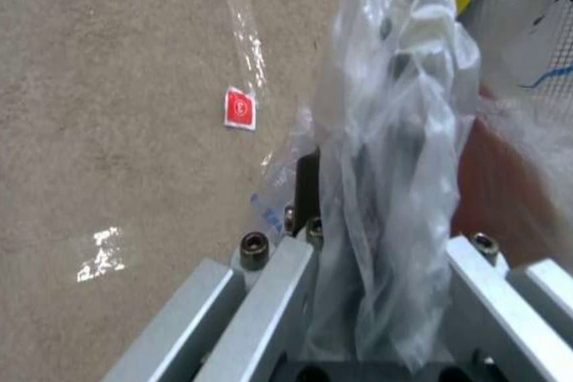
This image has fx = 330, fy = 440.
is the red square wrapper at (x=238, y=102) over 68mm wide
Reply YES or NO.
NO
